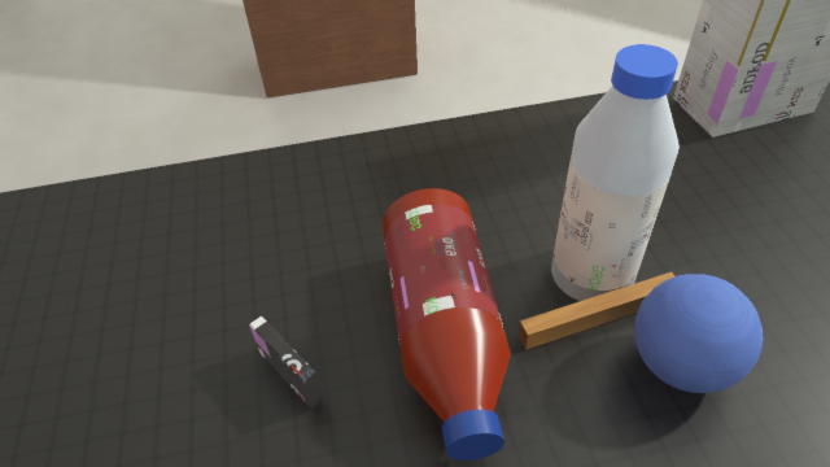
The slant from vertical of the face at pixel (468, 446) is 0°.
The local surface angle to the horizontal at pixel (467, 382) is 28°.
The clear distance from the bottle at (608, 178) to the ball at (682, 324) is 2 centimeters.
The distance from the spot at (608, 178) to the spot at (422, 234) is 11 centimeters.
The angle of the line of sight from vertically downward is 43°.
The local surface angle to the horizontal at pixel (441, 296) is 8°.
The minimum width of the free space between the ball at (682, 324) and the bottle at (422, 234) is 7 centimeters.
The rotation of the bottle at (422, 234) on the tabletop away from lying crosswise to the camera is 82°.
